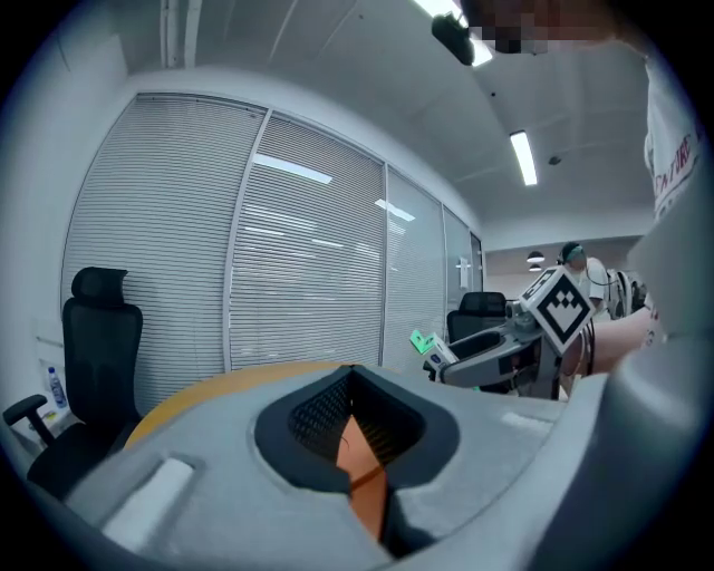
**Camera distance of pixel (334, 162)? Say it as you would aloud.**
One hundred twelve centimetres.

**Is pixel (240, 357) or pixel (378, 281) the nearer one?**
Pixel (240, 357).

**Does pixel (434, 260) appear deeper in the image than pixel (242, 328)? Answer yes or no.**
Yes.

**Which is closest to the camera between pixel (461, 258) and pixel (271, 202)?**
Pixel (271, 202).

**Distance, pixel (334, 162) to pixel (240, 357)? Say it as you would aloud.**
One hundred forty-five centimetres.

